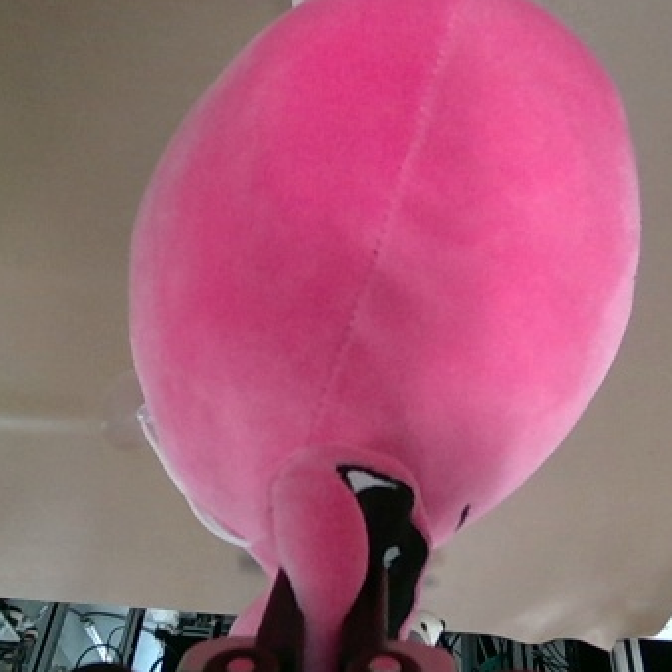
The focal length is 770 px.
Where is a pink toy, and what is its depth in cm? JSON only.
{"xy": [384, 255], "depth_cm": 16.3}
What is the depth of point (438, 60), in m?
0.176
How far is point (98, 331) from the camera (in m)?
0.758
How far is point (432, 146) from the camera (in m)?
0.169
